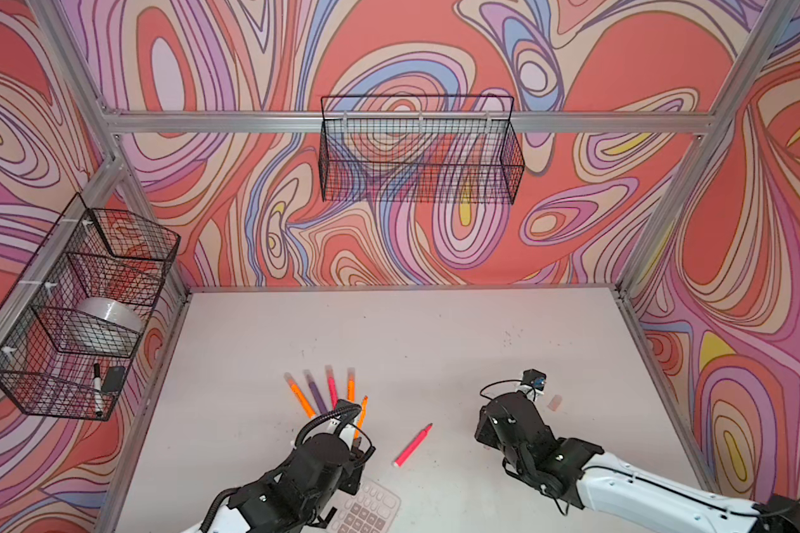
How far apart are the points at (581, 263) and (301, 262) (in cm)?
74.7
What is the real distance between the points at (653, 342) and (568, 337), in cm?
23.5
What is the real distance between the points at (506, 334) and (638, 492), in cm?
64.0
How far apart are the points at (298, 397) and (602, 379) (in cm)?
69.2
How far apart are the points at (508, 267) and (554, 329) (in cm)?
21.0
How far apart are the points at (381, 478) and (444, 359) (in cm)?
32.6
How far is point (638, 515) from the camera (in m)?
0.537
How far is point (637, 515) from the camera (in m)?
0.537
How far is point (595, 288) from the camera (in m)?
1.300
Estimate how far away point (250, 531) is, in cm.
54.4
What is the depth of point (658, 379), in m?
1.115
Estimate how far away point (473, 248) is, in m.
1.200
